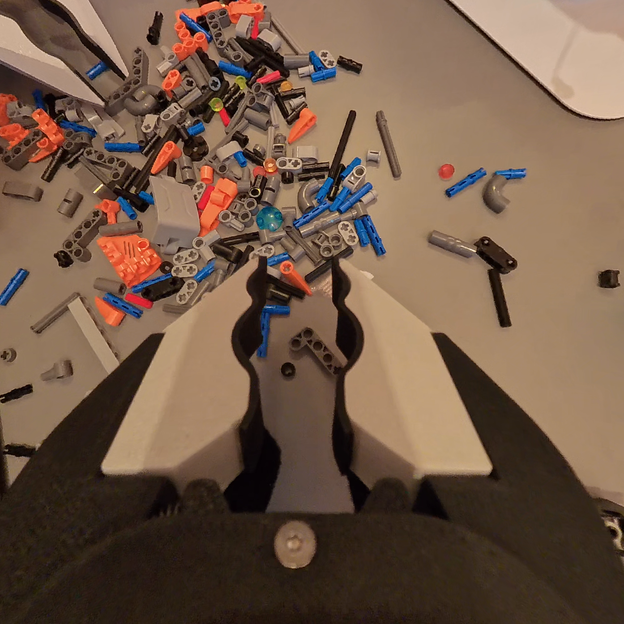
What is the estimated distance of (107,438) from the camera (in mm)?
67

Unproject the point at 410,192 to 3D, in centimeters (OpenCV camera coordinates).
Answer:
(5.6, -7.0, 20.8)

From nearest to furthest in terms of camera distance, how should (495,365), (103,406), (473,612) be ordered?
(473,612)
(103,406)
(495,365)

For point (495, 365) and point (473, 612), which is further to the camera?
point (495, 365)

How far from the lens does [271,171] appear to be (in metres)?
0.211

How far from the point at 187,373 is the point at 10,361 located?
190 millimetres

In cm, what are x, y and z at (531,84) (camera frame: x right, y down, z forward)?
(13.1, -13.8, 21.5)

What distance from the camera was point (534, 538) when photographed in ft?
0.187

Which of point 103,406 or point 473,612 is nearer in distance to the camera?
point 473,612

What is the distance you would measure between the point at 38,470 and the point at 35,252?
207mm

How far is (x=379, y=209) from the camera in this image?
8.17 inches

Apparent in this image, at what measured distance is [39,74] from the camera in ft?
0.622

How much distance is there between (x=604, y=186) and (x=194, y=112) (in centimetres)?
24.0

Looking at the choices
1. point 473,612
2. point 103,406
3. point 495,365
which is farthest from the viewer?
point 495,365

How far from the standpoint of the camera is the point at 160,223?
18.6 centimetres

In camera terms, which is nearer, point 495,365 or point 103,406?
point 103,406

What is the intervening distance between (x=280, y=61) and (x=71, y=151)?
0.477 ft

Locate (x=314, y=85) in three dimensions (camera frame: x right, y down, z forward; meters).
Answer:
(0.001, -0.146, 0.225)

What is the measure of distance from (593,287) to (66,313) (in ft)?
0.954

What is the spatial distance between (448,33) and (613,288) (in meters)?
0.182

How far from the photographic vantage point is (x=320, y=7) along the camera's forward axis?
23.5cm

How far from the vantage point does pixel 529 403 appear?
0.605 feet

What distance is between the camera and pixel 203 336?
0.091m
